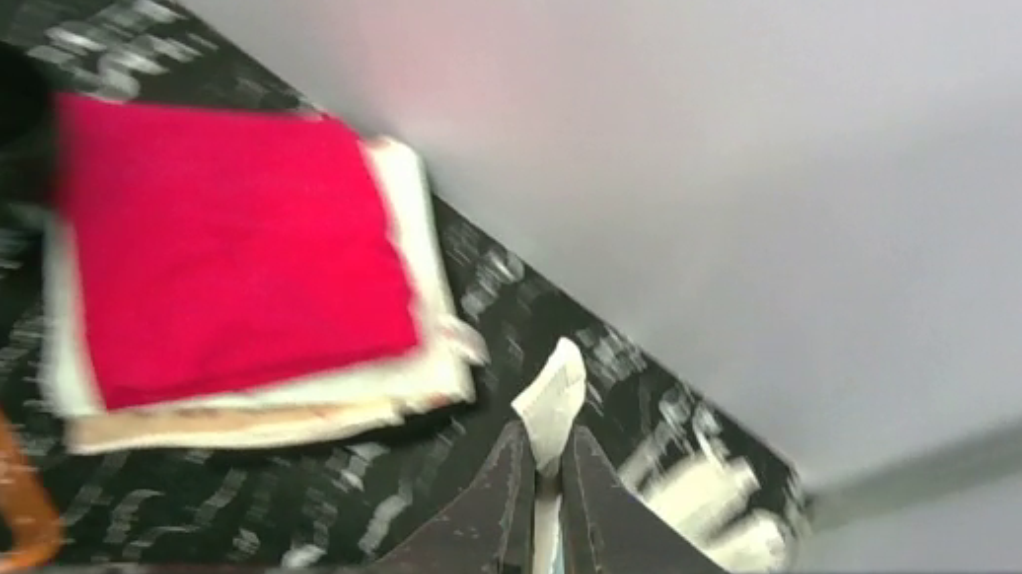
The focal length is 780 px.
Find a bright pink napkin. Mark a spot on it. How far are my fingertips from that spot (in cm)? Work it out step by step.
Where the fingertips would meet: pixel (547, 438), depth ~ 14.9 cm
Bright pink napkin: pixel (239, 259), depth ~ 54.5 cm
Forward = object depth - fingertip depth = 54.5 - 14.9 = 39.6 cm
Right of the fingertips ~ -22.2 cm
Down from the fingertips ~ -7.5 cm
Total distance = sqrt(forward**2 + right**2 + down**2) = sqrt(39.6**2 + (-22.2)**2 + (-7.5)**2) = 46.0 cm
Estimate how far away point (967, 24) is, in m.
0.452
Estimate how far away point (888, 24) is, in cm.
47.0
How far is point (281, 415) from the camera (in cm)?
54.8
